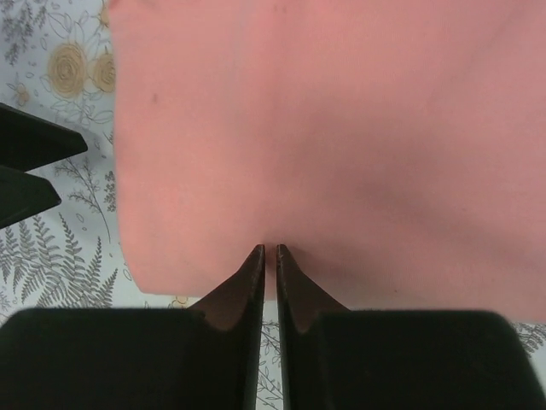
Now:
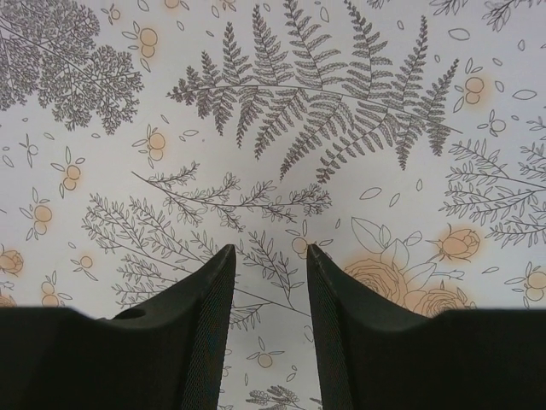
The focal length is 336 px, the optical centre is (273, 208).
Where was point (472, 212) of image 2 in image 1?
out of view
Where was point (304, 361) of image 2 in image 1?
out of view
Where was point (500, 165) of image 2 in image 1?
out of view
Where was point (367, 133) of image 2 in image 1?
hidden
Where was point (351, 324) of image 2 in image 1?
on the gripper
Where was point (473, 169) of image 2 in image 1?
out of view
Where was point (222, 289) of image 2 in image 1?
on the gripper
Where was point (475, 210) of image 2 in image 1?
out of view
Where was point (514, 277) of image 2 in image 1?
out of view
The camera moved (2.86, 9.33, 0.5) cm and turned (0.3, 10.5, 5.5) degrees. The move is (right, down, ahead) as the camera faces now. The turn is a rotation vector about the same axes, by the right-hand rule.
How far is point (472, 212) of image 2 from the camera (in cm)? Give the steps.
Match in image 1: out of view, so can't triangulate
Estimated depth ≈ 17.9 cm
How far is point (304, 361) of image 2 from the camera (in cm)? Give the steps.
Match in image 1: out of view, so can't triangulate
Estimated depth ≈ 20.4 cm
